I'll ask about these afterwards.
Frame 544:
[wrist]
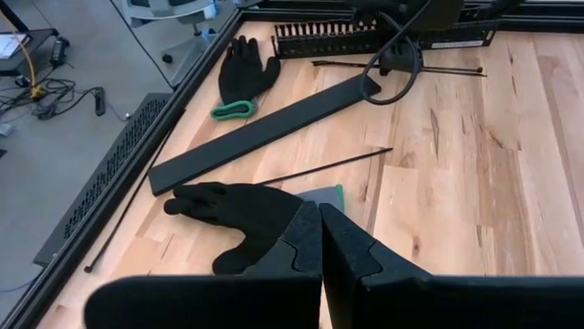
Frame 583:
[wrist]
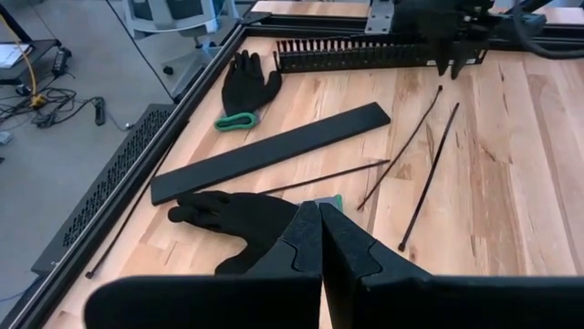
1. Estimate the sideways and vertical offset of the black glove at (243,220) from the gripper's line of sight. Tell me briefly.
It needs 7.8 cm to the left and 14.1 cm down.
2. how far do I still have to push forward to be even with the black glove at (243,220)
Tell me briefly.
24.3 cm forward.
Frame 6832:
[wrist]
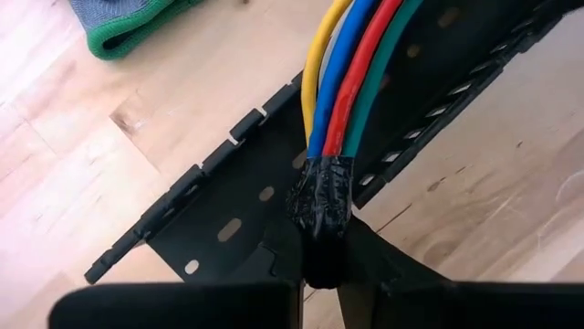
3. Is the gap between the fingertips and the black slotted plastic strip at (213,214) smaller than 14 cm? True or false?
true
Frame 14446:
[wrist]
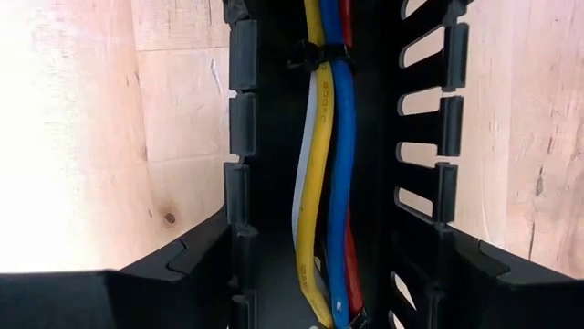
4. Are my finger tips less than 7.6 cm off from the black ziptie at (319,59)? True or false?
true
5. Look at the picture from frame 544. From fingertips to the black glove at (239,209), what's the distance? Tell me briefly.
approx 28.2 cm
